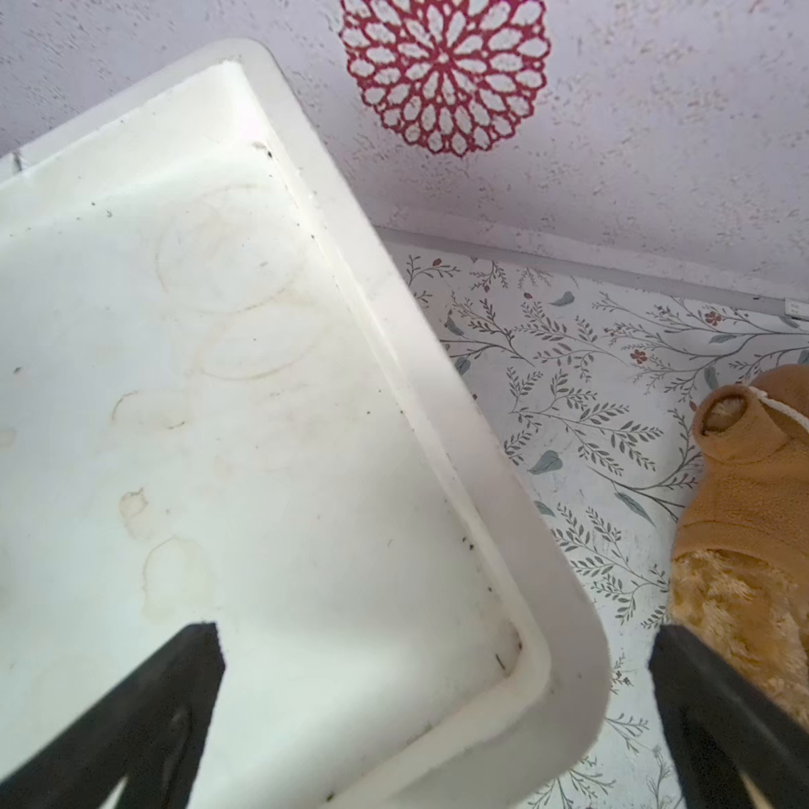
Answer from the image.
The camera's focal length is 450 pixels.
Query: Can you see if the brown teddy seen at 789,532 is left of the fingertips? Reply YES or NO.
Result: NO
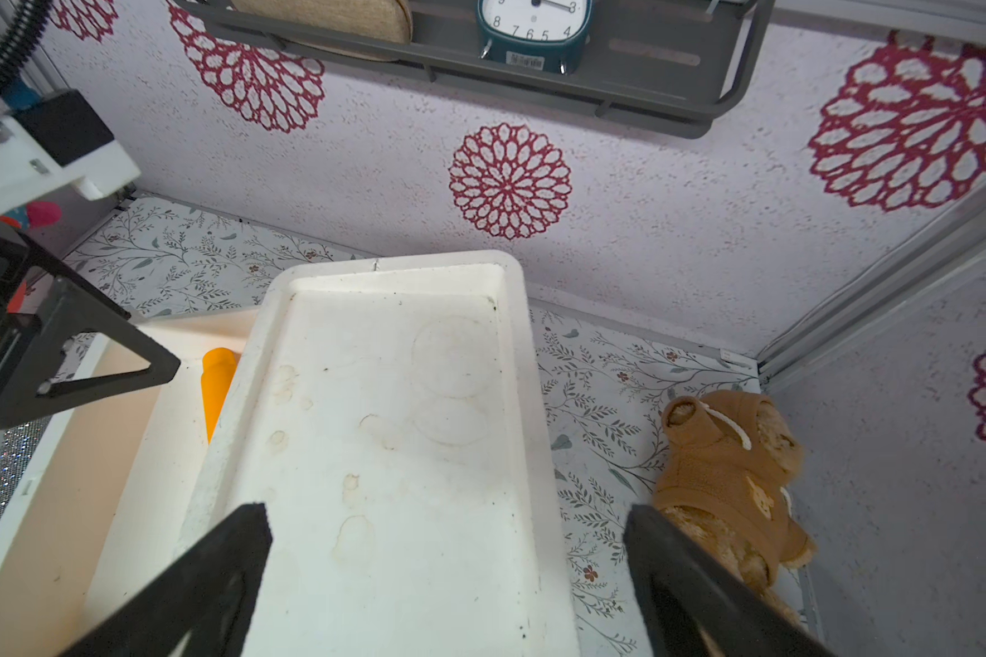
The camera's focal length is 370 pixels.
Query: Can you see if the shelf clock is left of the fingertips? Reply YES or NO.
Result: NO
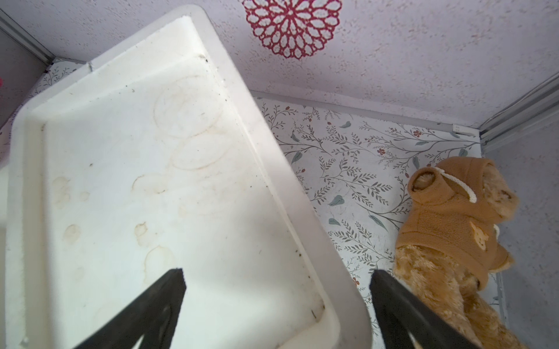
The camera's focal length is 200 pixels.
Query: Can you see if the brown plush bear seen at 454,226 is left of the fingertips? Reply YES or NO.
Result: NO
